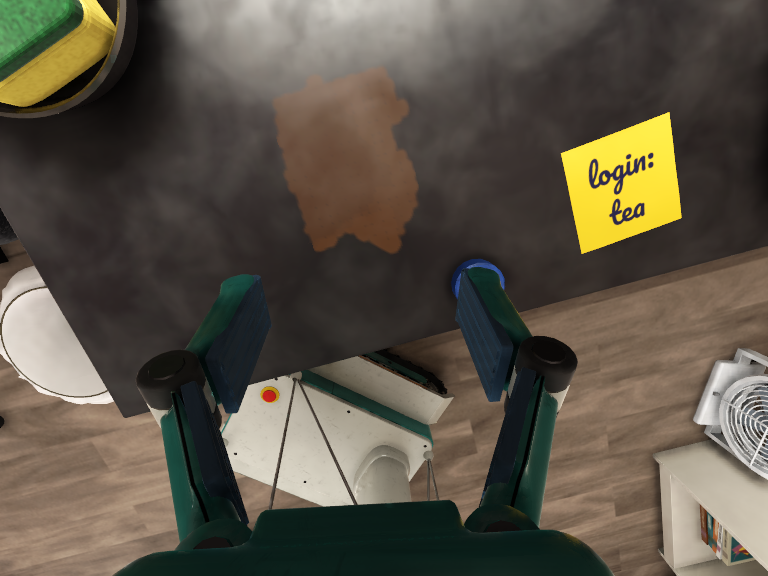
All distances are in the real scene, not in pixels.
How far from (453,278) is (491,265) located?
1.05 inches

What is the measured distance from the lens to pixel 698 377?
1206mm

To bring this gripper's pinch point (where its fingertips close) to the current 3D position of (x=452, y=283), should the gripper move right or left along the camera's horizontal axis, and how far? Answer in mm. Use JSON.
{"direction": "right", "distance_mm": 55}

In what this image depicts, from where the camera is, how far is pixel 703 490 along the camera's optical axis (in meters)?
1.129

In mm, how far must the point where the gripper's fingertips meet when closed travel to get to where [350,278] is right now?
115

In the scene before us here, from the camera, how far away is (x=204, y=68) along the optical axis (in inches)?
8.22

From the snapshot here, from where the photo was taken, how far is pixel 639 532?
1405mm

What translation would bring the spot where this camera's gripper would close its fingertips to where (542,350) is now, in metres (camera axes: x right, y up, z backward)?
(0.051, -0.009, 0.039)

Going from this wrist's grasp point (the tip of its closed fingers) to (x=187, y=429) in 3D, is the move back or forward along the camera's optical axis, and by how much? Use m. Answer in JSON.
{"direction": "back", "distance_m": 0.056}

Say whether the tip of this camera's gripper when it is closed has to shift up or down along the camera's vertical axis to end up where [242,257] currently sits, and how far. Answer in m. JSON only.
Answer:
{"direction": "up", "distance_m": 0.028}

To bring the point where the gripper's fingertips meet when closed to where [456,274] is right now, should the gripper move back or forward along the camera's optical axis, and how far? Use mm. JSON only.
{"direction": "forward", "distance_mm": 108}

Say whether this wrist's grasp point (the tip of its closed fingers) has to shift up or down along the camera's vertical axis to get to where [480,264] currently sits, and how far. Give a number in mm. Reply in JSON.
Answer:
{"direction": "up", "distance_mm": 23}

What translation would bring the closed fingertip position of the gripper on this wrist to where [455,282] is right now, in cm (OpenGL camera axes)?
(5.6, 1.2, -10.5)

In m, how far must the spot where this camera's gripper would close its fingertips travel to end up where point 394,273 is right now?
0.116

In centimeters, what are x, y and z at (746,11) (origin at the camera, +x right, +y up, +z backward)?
(21.3, 16.2, -21.1)

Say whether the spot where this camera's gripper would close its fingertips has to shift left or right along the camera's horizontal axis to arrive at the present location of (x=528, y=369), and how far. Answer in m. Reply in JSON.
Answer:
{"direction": "right", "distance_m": 0.045}

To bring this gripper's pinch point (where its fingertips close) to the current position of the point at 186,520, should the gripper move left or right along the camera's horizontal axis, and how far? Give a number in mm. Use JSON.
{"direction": "left", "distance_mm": 31}

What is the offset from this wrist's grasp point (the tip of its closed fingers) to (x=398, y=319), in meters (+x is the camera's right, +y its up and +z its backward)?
(0.018, -0.015, -0.124)
